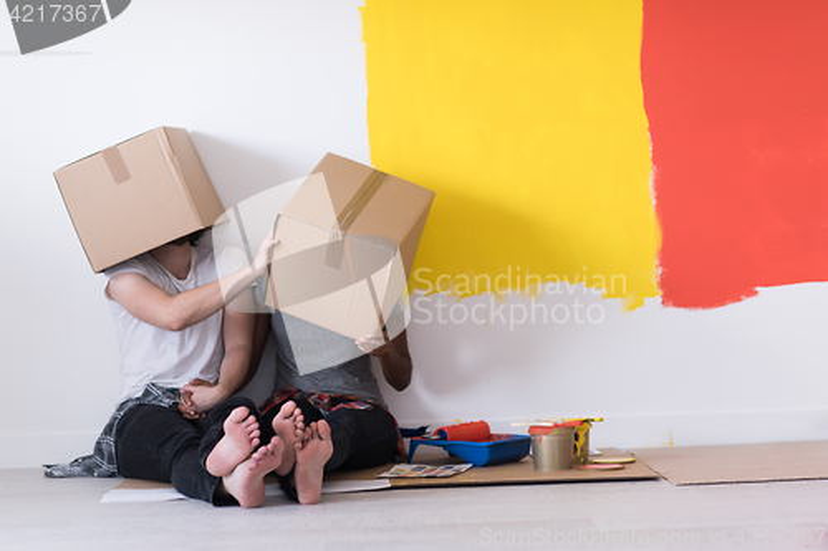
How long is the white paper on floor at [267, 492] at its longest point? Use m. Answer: I'd say 0.8 m.
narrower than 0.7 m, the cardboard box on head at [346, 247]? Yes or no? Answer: yes
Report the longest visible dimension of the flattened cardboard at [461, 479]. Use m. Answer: Maybe 1.6 m.
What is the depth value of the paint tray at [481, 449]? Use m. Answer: Depth: 3.0 m.
